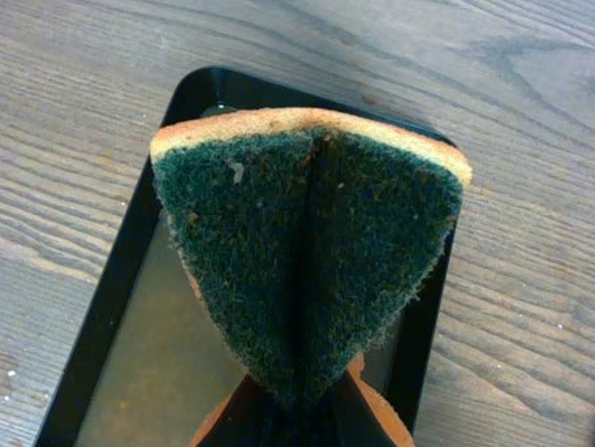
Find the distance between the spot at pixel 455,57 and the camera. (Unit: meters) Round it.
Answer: 0.33
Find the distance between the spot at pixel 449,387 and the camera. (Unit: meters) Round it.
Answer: 0.27
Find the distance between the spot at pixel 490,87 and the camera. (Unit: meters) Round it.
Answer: 0.33
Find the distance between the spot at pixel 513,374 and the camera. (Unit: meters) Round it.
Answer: 0.28
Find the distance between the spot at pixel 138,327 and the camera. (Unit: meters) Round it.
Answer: 0.26
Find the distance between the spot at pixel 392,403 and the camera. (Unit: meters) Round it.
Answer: 0.26
